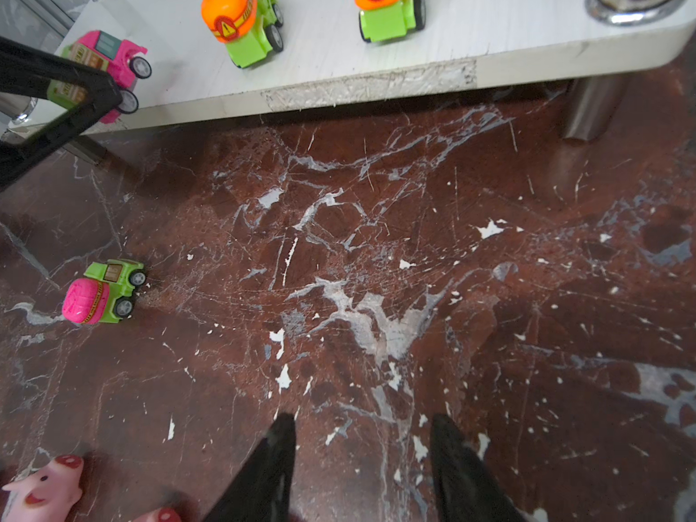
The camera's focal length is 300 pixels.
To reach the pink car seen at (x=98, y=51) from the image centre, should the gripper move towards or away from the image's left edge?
towards
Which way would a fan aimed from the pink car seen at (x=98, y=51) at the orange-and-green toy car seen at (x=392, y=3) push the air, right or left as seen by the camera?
right
